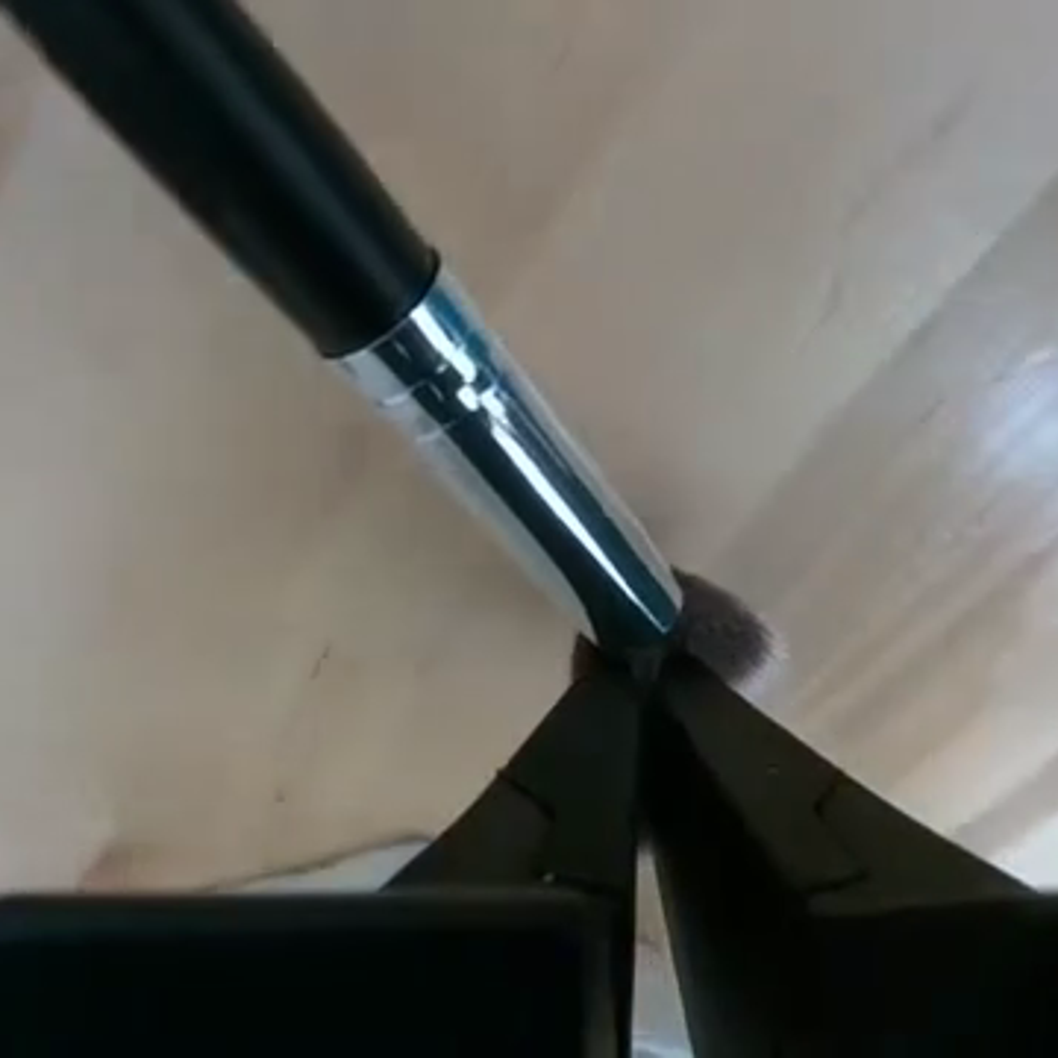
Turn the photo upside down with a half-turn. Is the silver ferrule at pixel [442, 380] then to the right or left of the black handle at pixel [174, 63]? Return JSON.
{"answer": "left"}
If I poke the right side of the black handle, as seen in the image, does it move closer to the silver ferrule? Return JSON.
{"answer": "no"}
